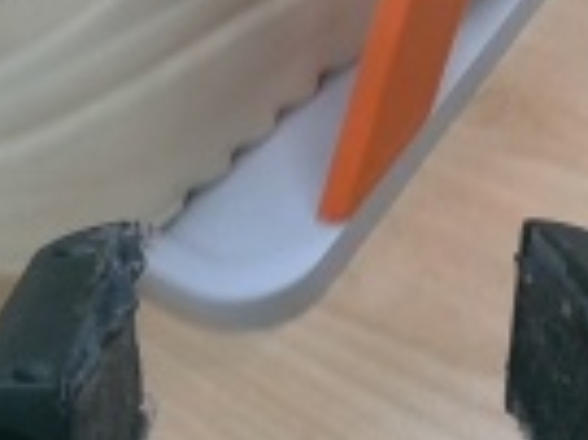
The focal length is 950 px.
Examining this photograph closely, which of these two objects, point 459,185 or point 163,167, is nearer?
point 163,167

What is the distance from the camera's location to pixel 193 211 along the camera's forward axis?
21.8 centimetres

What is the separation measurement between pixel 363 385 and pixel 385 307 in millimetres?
20

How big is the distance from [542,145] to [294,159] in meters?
0.060

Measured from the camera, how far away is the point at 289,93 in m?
0.223

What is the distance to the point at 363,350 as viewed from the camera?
0.204 m

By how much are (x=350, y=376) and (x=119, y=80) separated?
0.078 metres

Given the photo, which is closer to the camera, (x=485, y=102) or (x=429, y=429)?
(x=429, y=429)

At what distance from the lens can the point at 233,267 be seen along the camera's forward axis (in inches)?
8.15

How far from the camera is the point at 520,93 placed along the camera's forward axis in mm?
243

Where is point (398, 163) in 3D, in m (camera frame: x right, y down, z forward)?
(0.024, -0.013, 0.220)

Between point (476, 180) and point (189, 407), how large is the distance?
87mm

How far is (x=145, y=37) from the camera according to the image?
0.186m

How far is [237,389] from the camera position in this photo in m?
0.202

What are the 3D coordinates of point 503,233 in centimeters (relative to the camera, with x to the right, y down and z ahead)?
(4.7, 0.3, 21.8)

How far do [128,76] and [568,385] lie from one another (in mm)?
119

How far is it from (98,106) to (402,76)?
6.4 cm

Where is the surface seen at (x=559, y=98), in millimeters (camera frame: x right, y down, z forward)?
(66, -30, 241)

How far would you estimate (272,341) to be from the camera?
20.8 centimetres

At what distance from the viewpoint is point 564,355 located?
9.3 centimetres
